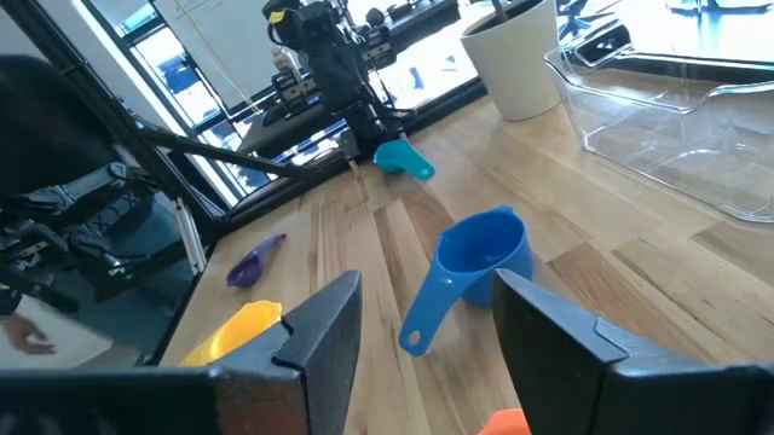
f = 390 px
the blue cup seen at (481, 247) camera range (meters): 0.35
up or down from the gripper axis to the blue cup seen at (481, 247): down
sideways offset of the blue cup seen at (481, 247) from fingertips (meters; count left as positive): -0.07
